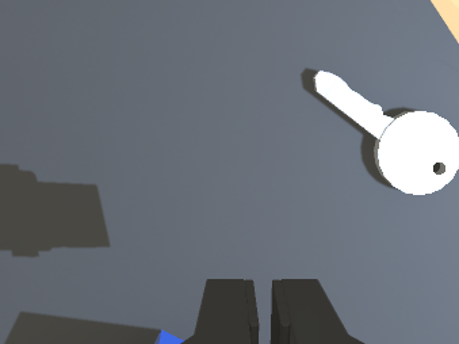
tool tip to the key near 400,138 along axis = 4.6 cm
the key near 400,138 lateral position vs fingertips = right: 4.4 cm
